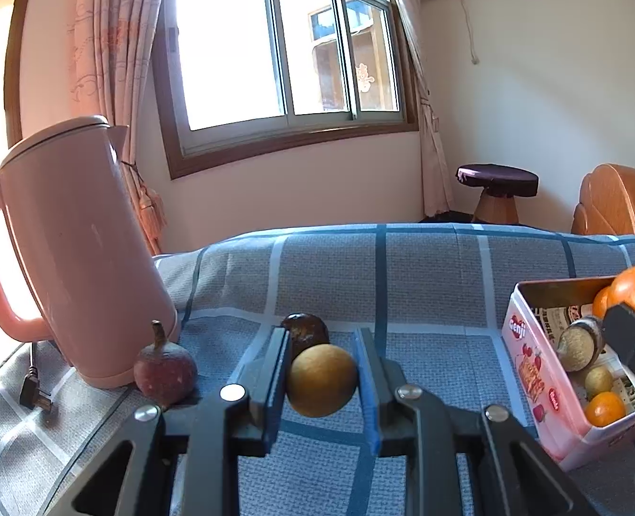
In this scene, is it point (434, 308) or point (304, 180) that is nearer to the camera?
point (434, 308)

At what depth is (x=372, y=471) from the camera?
0.133 metres

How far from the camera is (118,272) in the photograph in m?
0.207

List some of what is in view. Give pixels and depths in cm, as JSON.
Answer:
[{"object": "blue checked cloth", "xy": [424, 281], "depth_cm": 25.5}, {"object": "yellow-brown round fruit", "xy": [322, 379], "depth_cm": 9.4}]

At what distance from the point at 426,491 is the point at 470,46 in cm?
268.6

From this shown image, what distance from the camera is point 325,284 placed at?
0.273m

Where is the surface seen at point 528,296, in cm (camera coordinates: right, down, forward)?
(18.4, 3.2, 20.3)

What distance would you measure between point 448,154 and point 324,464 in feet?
8.440

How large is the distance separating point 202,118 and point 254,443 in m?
1.200

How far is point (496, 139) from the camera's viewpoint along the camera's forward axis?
1.896 m

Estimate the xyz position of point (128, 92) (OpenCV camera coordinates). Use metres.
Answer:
(-0.542, -0.477, 0.599)

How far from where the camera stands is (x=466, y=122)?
200.2cm

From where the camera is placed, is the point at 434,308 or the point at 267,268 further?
the point at 267,268

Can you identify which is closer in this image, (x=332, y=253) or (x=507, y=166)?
(x=332, y=253)

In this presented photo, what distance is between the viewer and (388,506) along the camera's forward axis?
11.0 centimetres

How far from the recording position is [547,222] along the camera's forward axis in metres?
1.852

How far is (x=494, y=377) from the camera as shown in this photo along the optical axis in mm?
175

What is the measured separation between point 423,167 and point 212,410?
2.373m
